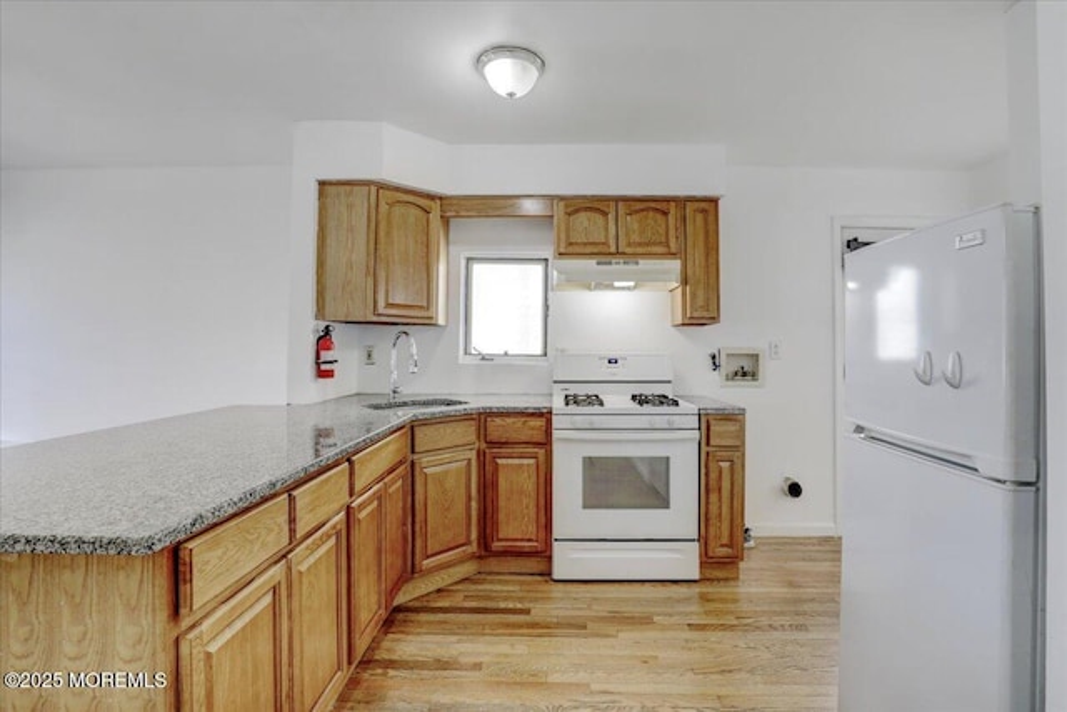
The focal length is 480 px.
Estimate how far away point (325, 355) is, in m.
2.572
